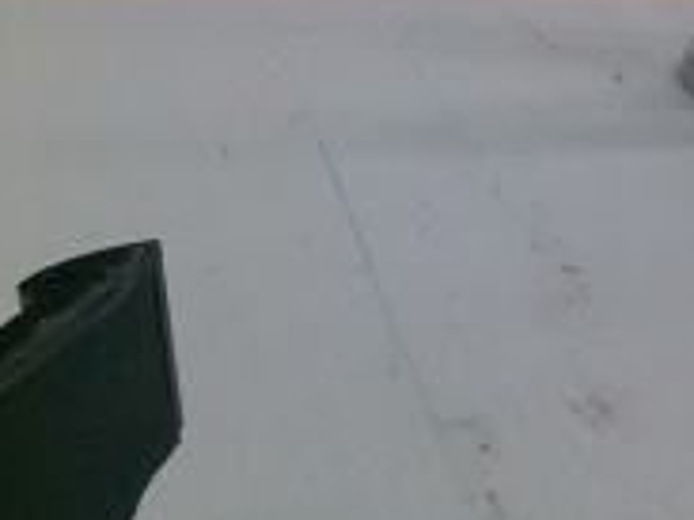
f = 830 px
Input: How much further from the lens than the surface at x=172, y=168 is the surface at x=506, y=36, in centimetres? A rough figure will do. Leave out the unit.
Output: 10
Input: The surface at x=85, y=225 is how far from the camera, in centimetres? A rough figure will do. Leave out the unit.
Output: 26
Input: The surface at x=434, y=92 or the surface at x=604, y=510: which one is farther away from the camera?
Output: surface at x=434, y=92
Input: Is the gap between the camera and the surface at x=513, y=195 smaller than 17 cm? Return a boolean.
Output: false
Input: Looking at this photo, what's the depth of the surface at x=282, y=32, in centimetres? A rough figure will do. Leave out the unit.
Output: 36
